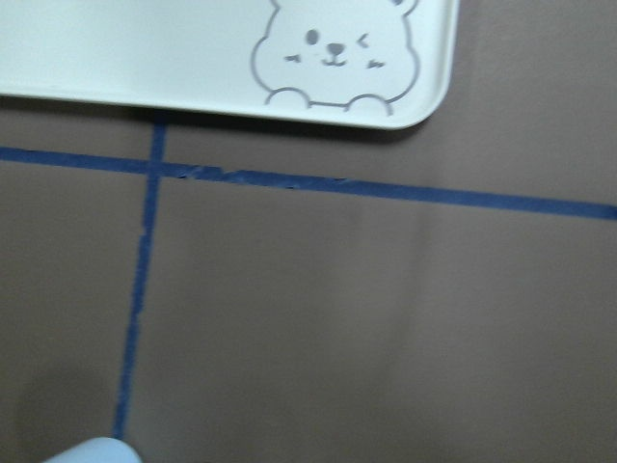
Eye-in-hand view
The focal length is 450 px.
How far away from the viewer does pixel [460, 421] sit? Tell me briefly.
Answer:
Looks like 29.3 cm.
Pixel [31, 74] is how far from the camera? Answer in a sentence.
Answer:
It's roughly 32.1 cm from the lens.
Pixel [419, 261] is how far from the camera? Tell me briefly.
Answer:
About 29.7 cm.
